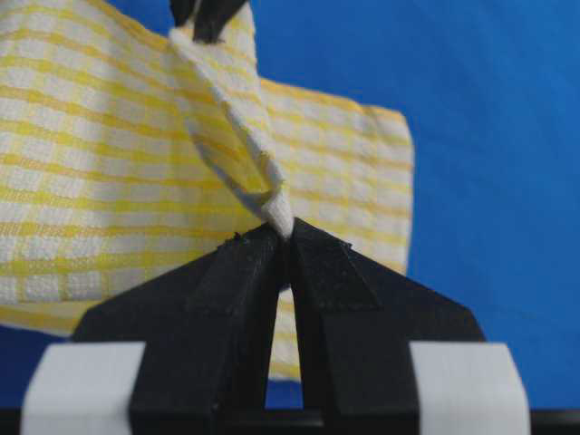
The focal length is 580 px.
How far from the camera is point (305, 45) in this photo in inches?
11.66

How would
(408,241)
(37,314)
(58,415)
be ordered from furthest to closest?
(408,241) > (37,314) > (58,415)

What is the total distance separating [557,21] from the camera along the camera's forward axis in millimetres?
366

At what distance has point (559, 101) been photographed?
13.25 inches

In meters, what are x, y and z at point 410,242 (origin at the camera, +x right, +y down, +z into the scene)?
(0.061, 0.013, 0.268)

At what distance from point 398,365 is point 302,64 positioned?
0.241 metres

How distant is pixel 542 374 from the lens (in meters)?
0.262

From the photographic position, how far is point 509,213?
11.54 inches

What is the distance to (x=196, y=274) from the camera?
0.325 feet

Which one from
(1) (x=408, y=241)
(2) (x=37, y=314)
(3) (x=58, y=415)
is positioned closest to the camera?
(3) (x=58, y=415)

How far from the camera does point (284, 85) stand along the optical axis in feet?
0.919

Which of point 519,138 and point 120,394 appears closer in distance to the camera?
point 120,394

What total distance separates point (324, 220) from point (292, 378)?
0.231 ft

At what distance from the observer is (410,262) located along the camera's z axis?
0.264 metres

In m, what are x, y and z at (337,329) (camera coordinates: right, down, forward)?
(0.008, 0.015, 0.075)

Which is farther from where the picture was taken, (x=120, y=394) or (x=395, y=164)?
(x=395, y=164)

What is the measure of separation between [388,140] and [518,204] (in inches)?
3.05

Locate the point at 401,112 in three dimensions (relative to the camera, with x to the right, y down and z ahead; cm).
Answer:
(6.3, -5.2, 29.7)

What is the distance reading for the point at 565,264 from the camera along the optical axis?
291mm

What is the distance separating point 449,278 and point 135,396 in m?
0.225

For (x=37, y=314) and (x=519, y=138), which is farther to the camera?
(x=519, y=138)

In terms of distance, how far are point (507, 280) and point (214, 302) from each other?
22.7 centimetres

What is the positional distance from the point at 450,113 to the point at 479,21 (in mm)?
76
